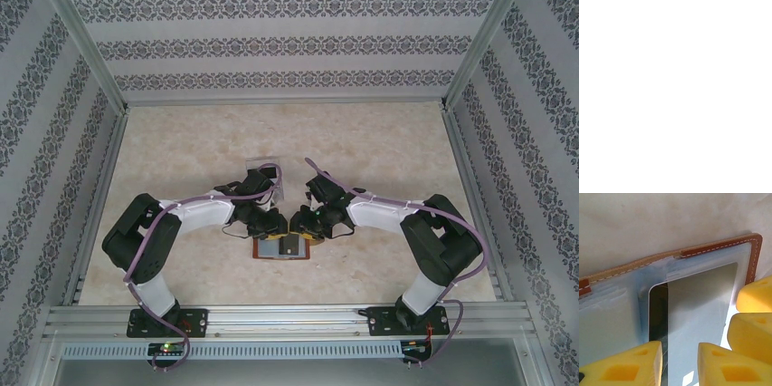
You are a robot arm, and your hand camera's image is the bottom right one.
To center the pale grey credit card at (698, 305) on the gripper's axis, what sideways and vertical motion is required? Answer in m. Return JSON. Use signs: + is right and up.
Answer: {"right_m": 0.010, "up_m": 0.007}
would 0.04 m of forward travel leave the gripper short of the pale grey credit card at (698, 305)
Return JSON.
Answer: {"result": false}
